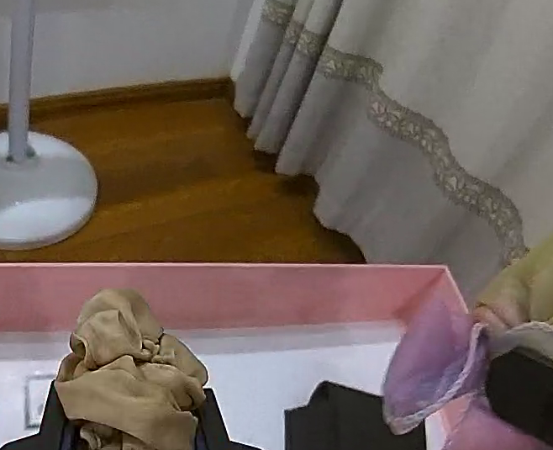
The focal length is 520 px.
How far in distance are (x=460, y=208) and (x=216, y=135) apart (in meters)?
0.777

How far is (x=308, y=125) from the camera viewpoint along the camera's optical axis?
1346 mm

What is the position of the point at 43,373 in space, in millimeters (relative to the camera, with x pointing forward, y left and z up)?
(223, 107, -70)

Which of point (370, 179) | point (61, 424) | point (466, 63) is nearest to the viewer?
point (61, 424)

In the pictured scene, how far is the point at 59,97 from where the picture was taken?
51.78 inches

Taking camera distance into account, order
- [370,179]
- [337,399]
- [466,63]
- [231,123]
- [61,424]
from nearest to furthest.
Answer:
[61,424]
[337,399]
[466,63]
[370,179]
[231,123]

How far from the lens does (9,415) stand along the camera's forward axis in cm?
20.2

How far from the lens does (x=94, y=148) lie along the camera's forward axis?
4.479 feet

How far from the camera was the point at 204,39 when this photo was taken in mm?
1464

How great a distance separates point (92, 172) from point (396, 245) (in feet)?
2.521

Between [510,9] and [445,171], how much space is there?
38.5 centimetres

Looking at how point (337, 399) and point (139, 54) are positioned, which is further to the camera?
point (139, 54)

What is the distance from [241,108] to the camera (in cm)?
162.9

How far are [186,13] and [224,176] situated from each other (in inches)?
18.36

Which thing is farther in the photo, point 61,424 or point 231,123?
point 231,123

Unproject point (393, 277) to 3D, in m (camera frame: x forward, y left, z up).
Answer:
(0.301, -0.069, -0.029)

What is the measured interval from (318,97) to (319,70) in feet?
0.234

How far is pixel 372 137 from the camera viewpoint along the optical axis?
3.988 ft

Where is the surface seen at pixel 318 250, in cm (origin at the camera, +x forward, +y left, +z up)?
(139.7, -11.3, -6.5)

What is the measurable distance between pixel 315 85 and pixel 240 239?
427 mm

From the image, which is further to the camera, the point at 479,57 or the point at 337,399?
the point at 479,57

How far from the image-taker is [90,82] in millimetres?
1345

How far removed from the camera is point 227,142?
1574 mm
